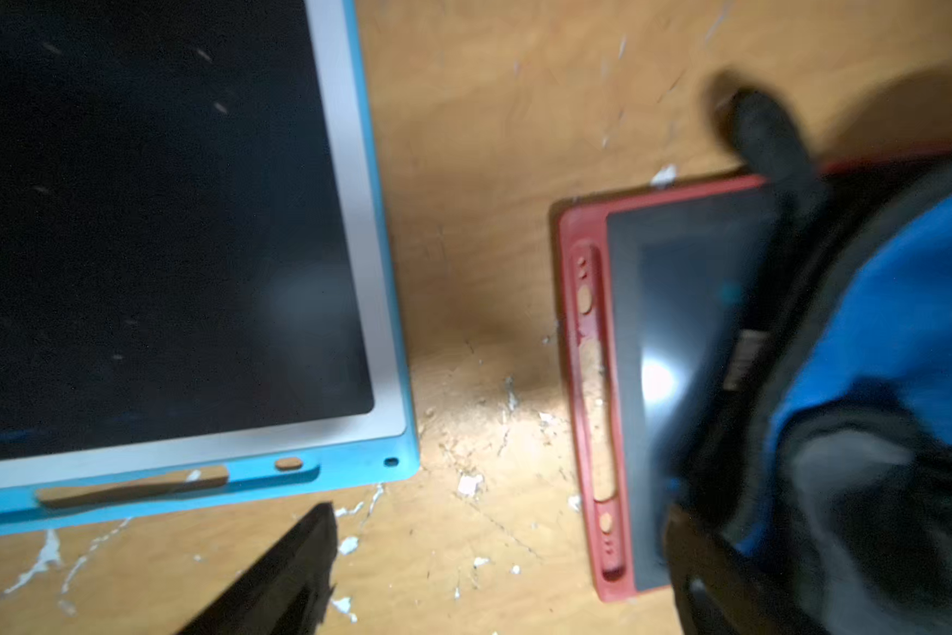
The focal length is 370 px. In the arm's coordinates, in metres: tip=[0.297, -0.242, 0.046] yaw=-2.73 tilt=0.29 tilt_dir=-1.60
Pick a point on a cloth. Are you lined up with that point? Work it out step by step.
Cloth: at (906, 320)
Going straight down, the gripper lands at: (477, 445)
Gap right in the picture ≈ 0.145 m
Gap up in the picture ≈ 0.039 m
Picture right, in the arm's axes = (cos(yaw), sin(yaw)) = (cos(-2.73), sin(-2.73)) = (-0.916, -0.400)
Picture up, in the arm's axes = (-sin(yaw), cos(yaw)) = (0.400, -0.916)
Move = gap right × picture right + gap up × picture up = 0.145 × (-0.916, -0.400) + 0.039 × (0.400, -0.916) = (-0.117, -0.094) m
New position = tip + move = (0.297, -0.242) + (-0.117, -0.094) = (0.180, -0.336) m
Length of the move = √((-0.117)² + (-0.094)²) = 0.150 m
Lined up (within 0.02 m)? 0.150 ≥ 0.02, so no
